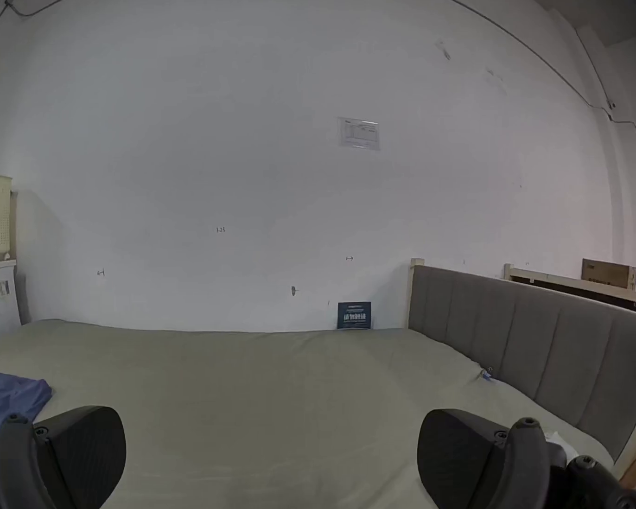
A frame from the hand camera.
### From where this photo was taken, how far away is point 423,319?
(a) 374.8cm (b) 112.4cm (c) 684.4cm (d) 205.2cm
(b)

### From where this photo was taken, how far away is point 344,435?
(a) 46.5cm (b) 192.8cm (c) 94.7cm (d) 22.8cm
(a)

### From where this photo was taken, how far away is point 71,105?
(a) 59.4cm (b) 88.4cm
(b)

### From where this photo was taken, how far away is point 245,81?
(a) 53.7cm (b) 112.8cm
(b)

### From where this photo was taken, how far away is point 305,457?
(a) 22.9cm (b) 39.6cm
(b)

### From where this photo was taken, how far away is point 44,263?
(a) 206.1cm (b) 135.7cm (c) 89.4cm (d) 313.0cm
(c)

